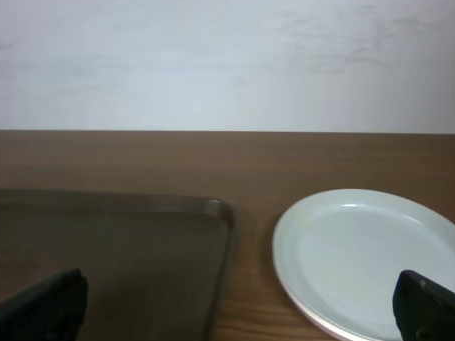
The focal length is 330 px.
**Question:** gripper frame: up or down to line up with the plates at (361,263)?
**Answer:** Down.

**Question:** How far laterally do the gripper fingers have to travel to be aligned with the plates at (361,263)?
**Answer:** Right by 120 mm.

